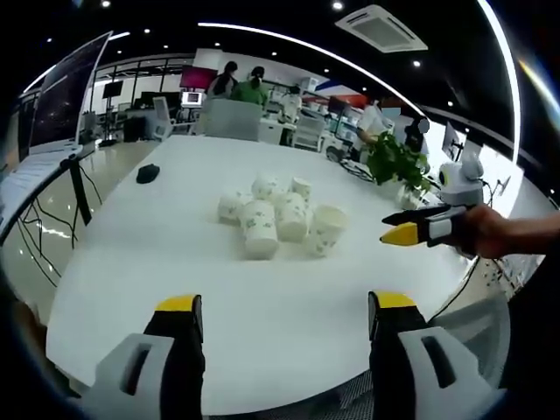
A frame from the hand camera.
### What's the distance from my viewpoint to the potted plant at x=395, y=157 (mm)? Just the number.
686

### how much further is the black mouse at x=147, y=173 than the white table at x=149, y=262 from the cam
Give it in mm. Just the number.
187

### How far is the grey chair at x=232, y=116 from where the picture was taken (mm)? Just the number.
1386

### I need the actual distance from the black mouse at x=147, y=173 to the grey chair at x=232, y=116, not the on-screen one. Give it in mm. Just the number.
1181

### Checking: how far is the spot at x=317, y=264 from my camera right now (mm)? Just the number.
336

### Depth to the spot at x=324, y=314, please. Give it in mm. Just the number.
243

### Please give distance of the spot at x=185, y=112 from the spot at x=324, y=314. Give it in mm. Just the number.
3104

